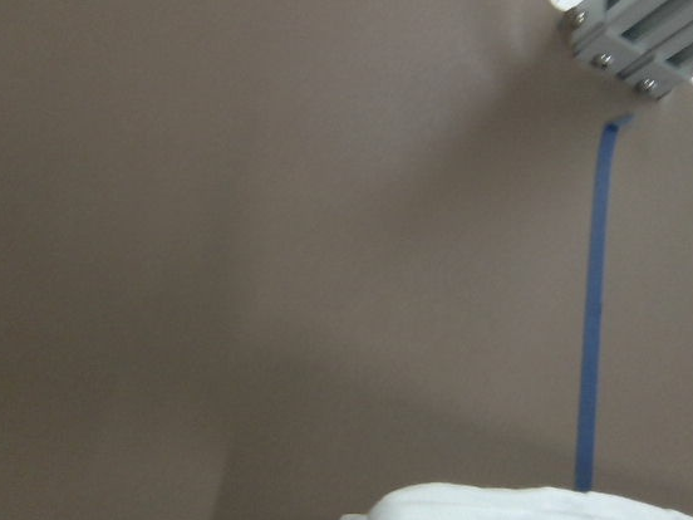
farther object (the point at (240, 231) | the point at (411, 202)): the point at (411, 202)
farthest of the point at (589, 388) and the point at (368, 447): the point at (589, 388)
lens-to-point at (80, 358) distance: 190 mm
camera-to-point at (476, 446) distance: 240 mm
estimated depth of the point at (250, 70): 246 mm
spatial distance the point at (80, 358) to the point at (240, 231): 72 mm
